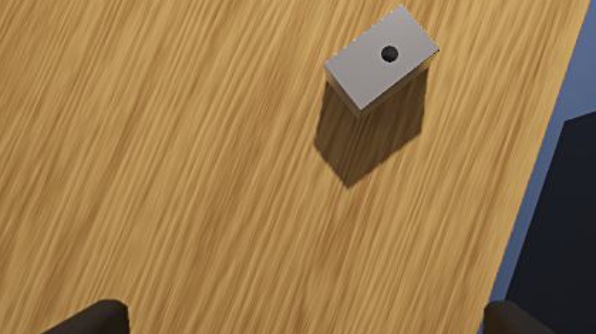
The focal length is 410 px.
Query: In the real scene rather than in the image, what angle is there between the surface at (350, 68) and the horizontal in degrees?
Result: 0
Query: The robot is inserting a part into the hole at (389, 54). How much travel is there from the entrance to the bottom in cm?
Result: 2.4
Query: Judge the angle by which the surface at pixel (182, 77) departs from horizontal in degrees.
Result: 0
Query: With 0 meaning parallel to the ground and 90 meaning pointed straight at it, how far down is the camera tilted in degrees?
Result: 82
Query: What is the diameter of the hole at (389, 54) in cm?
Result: 1.4
